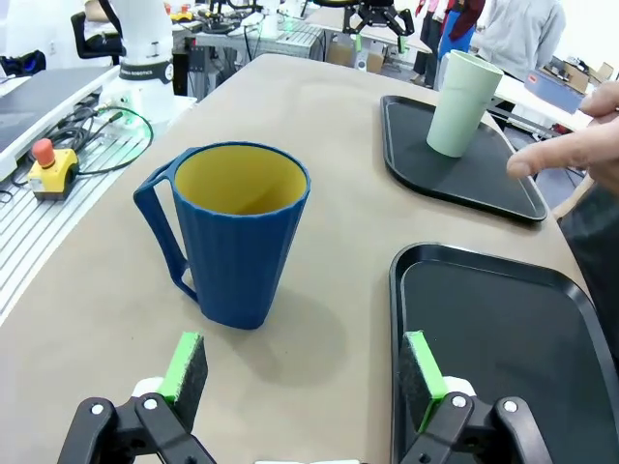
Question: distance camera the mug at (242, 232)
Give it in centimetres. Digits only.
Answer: 17.3

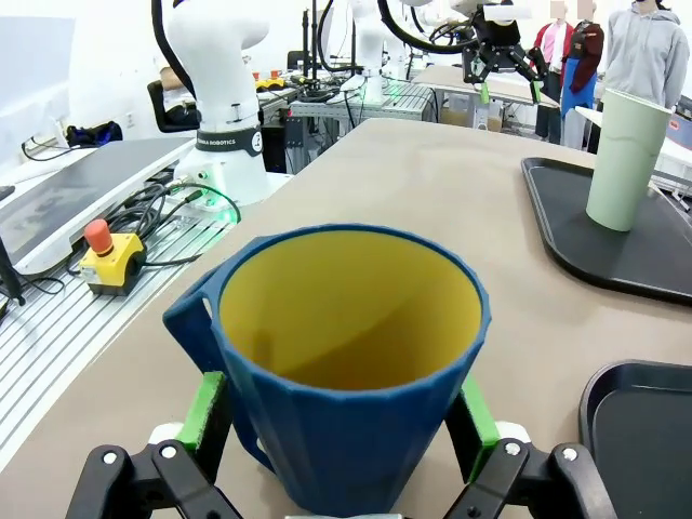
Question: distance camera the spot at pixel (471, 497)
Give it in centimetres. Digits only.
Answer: 7.1

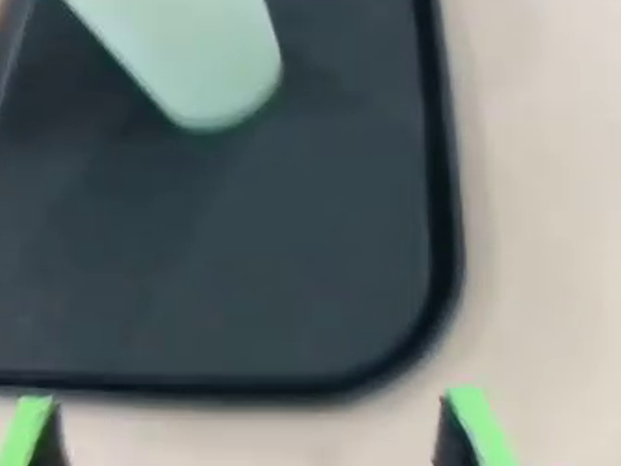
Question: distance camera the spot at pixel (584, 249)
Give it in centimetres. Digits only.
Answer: 25.0

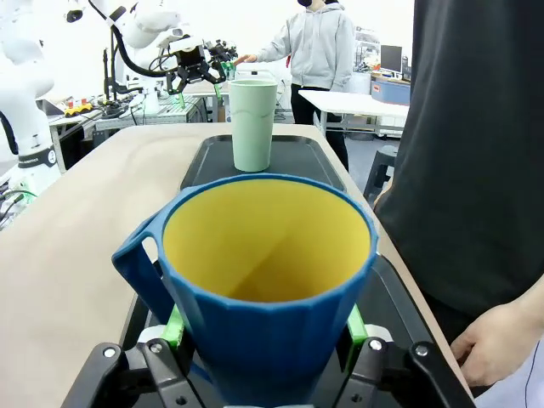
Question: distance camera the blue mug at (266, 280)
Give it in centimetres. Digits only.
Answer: 15.1

